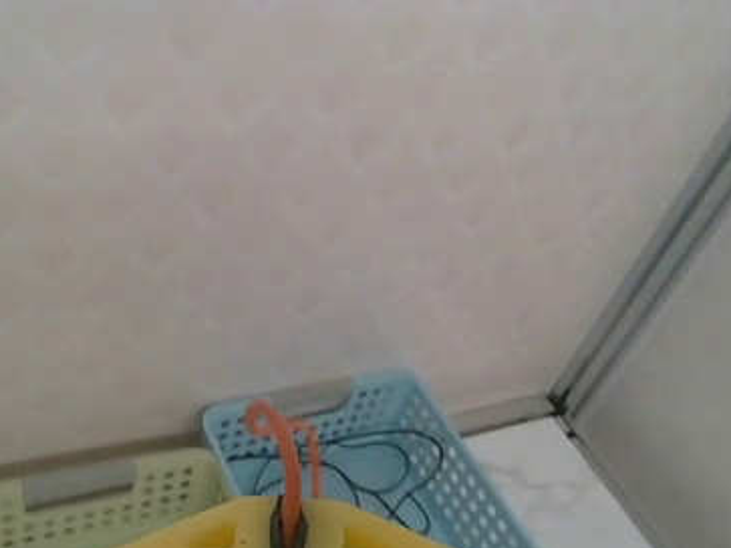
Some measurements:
Q1. dist point x=560, y=27 to point x=593, y=450?
A. 1127 millimeters
B. 519 millimeters
A1. B. 519 millimeters

Q2. dist point x=73, y=277 to point x=593, y=470?
A. 134 millimeters
B. 1176 millimeters
C. 276 millimeters
D. 570 millimeters
A2. D. 570 millimeters

Q3. dist point x=538, y=135 to point x=210, y=109?
A. 464 millimeters
B. 260 millimeters
A3. B. 260 millimeters

Q4. What's the camera's distance to point x=73, y=277?
A. 461 millimeters
B. 225 millimeters
C. 110 millimeters
D. 54 millimeters
A4. A. 461 millimeters

